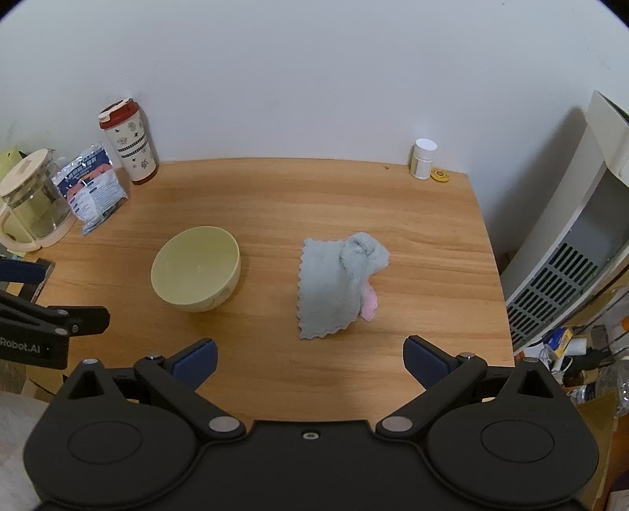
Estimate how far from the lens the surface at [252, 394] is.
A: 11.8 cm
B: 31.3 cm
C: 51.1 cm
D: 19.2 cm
B
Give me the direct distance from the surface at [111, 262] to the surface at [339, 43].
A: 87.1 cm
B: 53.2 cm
B
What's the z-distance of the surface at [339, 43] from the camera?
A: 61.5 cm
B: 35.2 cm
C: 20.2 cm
B
